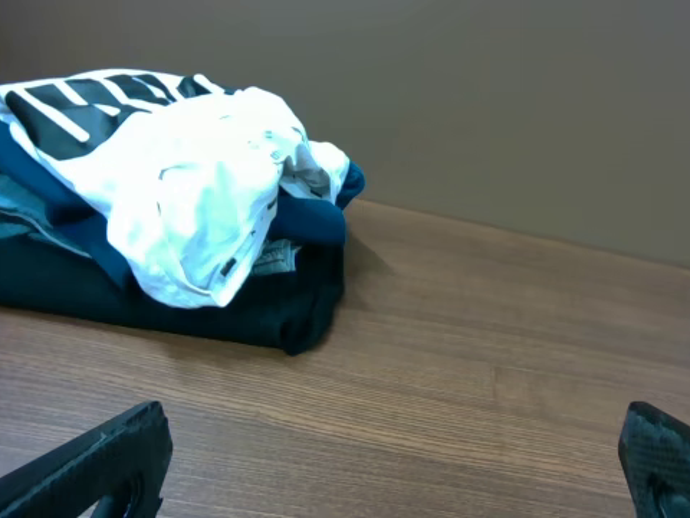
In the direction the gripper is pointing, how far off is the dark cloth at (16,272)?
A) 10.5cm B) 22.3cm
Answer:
B
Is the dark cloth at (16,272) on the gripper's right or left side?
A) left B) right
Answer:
A
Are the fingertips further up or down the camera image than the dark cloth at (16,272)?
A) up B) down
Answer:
B
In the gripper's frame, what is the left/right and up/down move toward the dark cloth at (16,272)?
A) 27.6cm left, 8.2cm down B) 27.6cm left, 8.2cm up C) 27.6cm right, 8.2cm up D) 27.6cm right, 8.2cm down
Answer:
A
